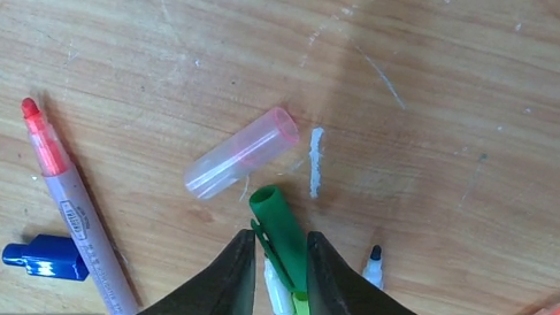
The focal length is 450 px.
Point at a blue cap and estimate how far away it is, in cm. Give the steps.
Pixel: (48, 255)
Endpoints: (44, 275), (48, 235)
Size in pixels = sqrt((48 - 44)^2 + (275 - 235)^2) = 40 px
Physical size ≈ 1.6 cm
Depth = focal length * physical size / size in pixels = 450 * 1.6 / 40 = 18.0 cm
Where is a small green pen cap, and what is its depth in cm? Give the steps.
Pixel: (281, 236)
Endpoints: (265, 250), (301, 230)
Size in pixels = sqrt((301 - 265)^2 + (250 - 230)^2) = 41 px
Physical size ≈ 1.4 cm
Depth = focal length * physical size / size in pixels = 450 * 1.4 / 41 = 15.4 cm
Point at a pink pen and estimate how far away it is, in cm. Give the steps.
Pixel: (61, 175)
Endpoints: (63, 215), (91, 202)
Size in pixels = sqrt((91 - 63)^2 + (215 - 202)^2) = 31 px
Physical size ≈ 1.0 cm
Depth = focal length * physical size / size in pixels = 450 * 1.0 / 31 = 14.5 cm
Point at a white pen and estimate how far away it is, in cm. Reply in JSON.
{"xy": [281, 298], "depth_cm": 16.7}
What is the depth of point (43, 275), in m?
0.17
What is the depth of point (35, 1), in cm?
12.8
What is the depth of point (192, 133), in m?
0.14
